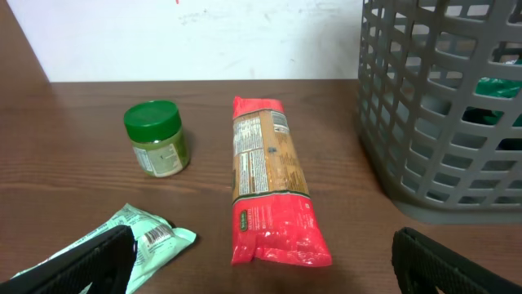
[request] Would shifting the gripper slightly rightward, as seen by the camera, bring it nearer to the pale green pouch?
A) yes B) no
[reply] B
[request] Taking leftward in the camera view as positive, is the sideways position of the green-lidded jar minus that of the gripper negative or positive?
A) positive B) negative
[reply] A
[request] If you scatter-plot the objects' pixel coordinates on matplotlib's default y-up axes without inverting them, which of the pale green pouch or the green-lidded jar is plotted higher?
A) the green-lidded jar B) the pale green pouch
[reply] B
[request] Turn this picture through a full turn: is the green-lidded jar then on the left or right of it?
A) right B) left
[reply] B
